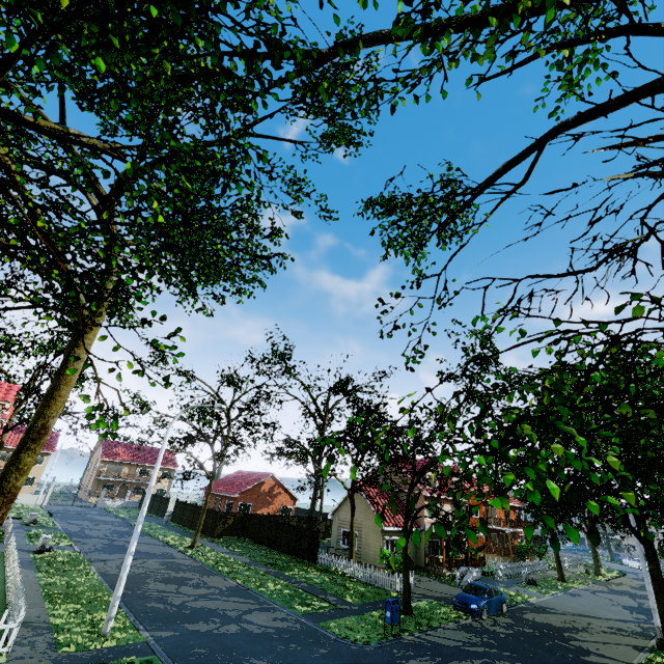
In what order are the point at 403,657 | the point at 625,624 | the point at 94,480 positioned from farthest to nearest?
the point at 94,480
the point at 625,624
the point at 403,657

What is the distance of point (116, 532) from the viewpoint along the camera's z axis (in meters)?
31.6

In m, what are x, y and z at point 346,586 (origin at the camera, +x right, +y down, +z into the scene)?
(0.91, 16.59, 21.62)

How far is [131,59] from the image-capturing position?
6477mm

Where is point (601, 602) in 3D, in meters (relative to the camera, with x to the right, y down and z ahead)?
(21.72, 21.80, 26.78)

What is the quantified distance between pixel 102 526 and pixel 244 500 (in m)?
16.3

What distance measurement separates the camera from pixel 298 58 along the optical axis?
4.79 metres

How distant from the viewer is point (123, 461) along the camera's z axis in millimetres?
59625

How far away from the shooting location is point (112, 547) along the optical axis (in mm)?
25719

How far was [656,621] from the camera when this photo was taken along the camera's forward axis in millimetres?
18297

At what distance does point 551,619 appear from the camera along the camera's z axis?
809 inches

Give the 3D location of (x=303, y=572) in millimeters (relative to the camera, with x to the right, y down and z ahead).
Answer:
(-2079, 17498, 24188)

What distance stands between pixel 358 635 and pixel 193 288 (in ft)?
71.1

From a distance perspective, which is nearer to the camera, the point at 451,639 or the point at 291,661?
the point at 291,661

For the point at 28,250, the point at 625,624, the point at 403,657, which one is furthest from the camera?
the point at 625,624

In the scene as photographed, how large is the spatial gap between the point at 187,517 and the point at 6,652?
31978 mm

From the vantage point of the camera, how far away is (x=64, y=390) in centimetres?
1569

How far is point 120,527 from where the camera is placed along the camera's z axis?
3459 centimetres

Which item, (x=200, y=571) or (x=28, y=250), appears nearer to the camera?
(x=28, y=250)

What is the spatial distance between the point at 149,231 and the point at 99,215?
26.7ft

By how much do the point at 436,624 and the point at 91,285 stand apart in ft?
72.5

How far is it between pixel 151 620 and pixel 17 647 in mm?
4616

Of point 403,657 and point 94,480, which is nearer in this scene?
point 403,657
